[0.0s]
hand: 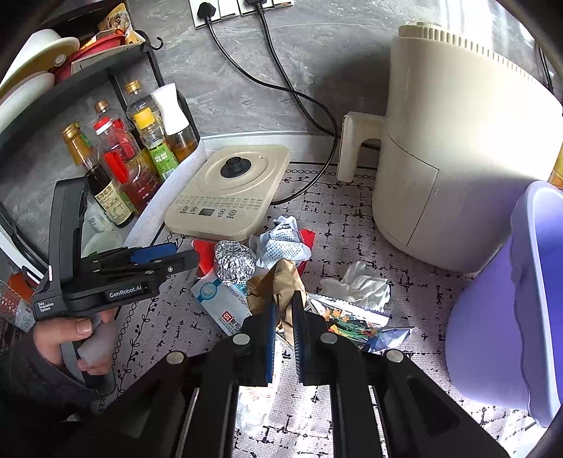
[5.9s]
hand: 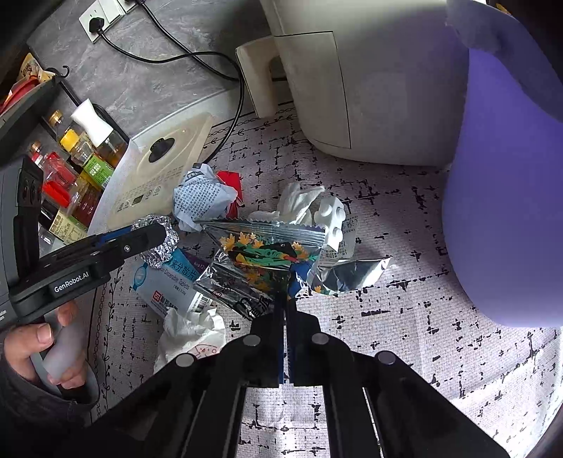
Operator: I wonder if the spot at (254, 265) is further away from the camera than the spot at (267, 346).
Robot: Yes
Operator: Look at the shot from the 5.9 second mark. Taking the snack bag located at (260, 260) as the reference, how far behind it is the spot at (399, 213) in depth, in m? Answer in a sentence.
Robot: The additional distance from the camera to the spot at (399, 213), beyond the snack bag located at (260, 260), is 0.042 metres.
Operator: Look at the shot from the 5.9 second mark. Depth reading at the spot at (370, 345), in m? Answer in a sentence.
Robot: Seen from the camera, the spot at (370, 345) lies at a depth of 0.127 metres.
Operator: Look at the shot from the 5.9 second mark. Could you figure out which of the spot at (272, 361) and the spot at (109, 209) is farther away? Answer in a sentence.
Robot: Out of the spot at (272, 361) and the spot at (109, 209), the one further from the camera is the spot at (109, 209).
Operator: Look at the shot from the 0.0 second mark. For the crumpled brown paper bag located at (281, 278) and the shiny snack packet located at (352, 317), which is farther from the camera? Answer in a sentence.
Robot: As for the crumpled brown paper bag located at (281, 278) and the shiny snack packet located at (352, 317), the farther away is the shiny snack packet.
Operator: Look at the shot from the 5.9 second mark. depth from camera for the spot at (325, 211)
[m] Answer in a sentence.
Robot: The distance from the camera to the spot at (325, 211) is 0.156 metres.
